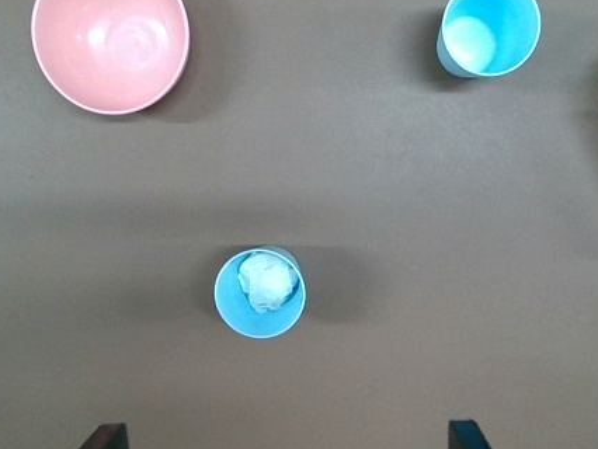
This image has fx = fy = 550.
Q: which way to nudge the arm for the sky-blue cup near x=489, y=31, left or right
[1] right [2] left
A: [1] right
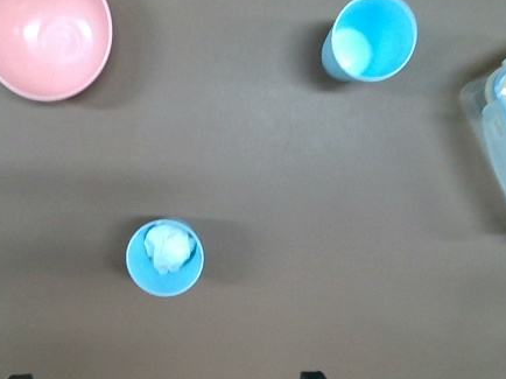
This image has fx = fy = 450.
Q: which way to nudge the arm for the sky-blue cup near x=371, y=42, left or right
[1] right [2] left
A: [1] right
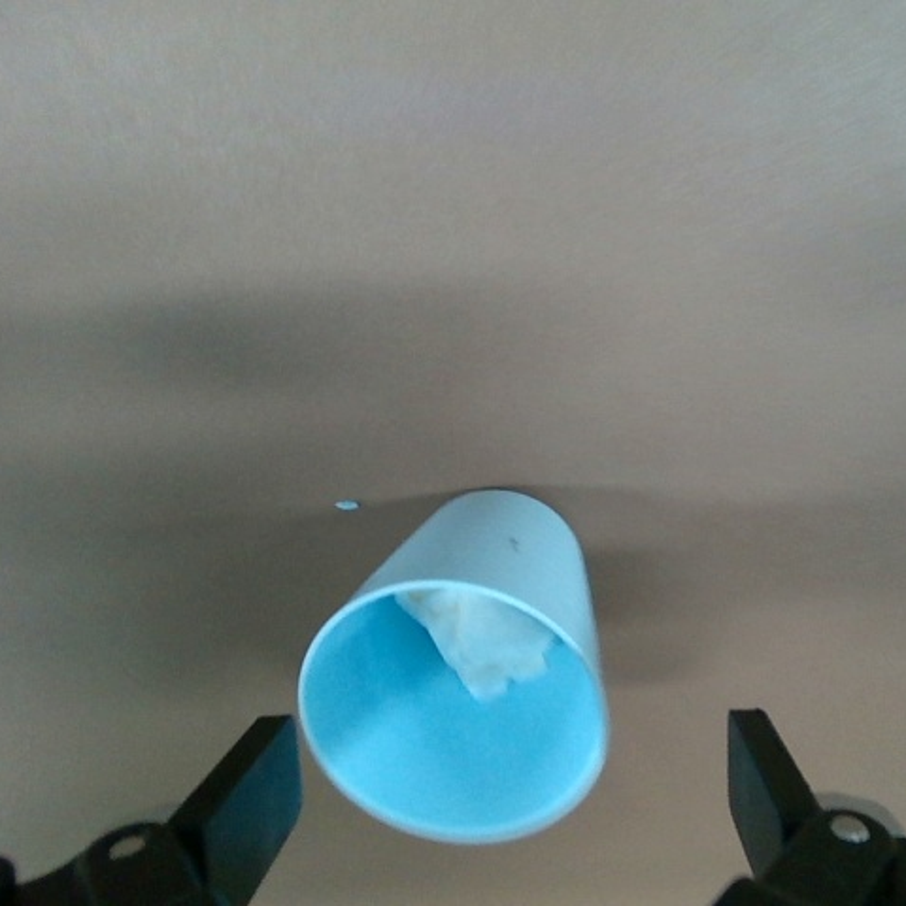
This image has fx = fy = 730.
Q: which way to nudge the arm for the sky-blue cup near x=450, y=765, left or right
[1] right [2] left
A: [2] left
